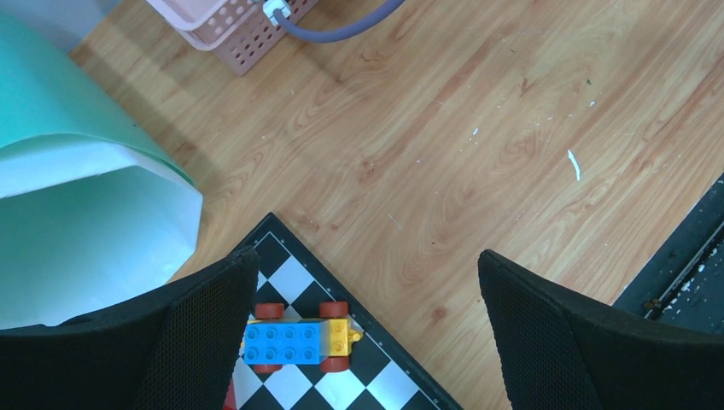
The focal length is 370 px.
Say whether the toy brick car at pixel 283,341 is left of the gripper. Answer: Yes
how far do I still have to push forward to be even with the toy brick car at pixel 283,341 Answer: Approx. 2.6 cm
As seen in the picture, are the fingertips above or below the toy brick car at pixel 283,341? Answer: Above
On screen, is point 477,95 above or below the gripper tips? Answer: Above
